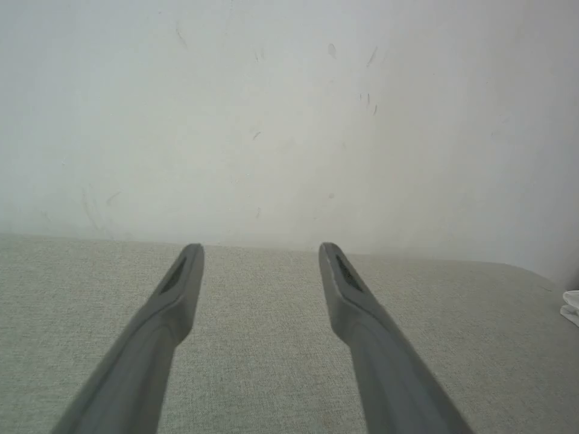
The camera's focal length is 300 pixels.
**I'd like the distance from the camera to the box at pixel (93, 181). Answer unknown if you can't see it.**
unknown

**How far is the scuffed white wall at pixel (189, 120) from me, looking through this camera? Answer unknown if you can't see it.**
about 0.399m

